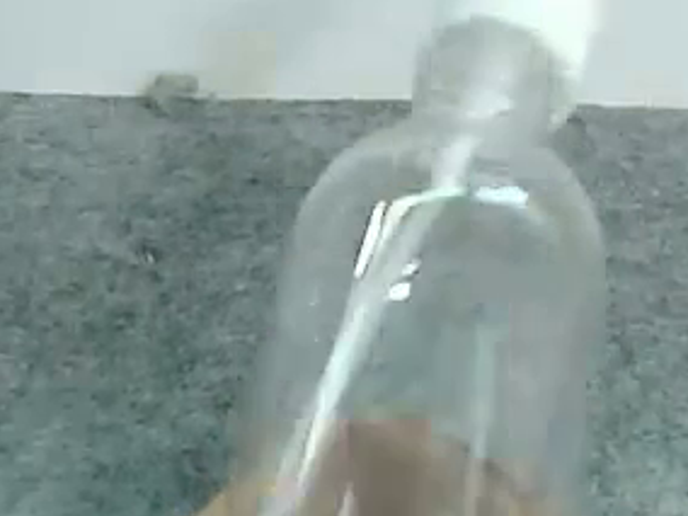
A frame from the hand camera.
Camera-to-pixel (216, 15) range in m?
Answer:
Roughly 0.263 m.
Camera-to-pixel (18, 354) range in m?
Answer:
Roughly 0.213 m.
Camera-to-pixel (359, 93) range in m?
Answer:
Roughly 0.279 m.
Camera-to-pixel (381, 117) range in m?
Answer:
Roughly 0.272 m.
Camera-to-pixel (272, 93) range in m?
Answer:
Roughly 0.278 m.
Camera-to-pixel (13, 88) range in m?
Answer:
Roughly 0.273 m.
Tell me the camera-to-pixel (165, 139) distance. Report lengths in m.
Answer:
0.260 m or so.
